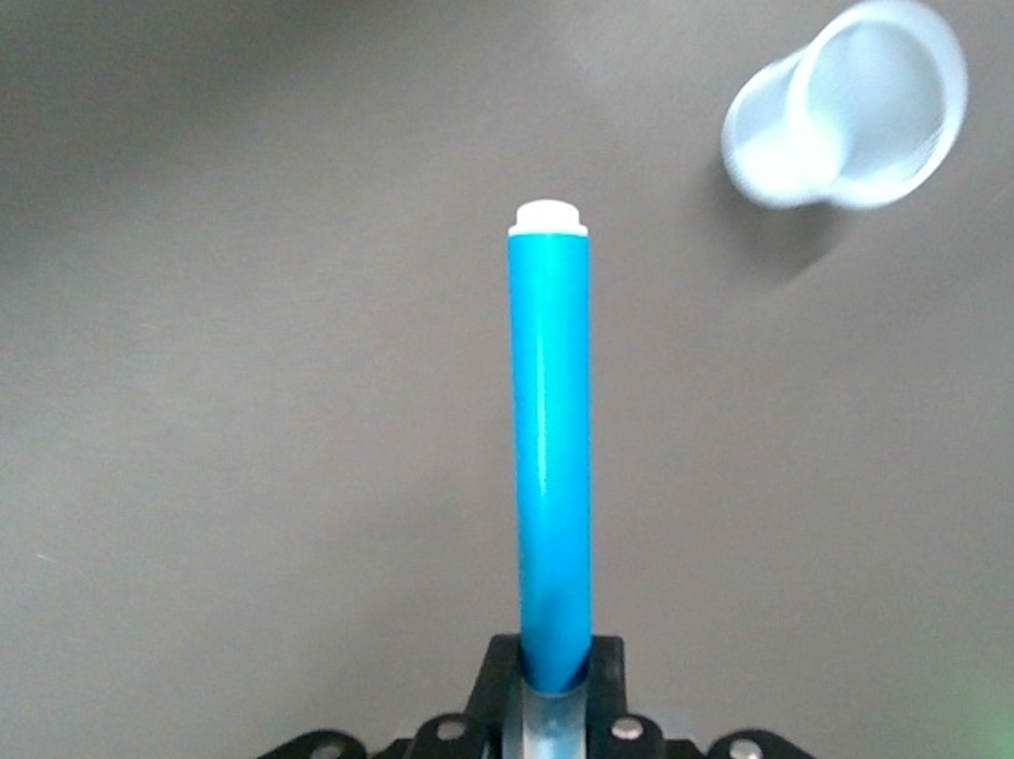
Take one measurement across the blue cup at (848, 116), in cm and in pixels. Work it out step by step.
Actual span ≈ 8.9 cm
Opposite edges: (801, 47), (904, 196)
Span in the image = √((904 − 801)² + (196 − 47)²) = 181 px
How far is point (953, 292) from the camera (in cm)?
47.7
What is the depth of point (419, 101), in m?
0.403
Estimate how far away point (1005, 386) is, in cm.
50.1
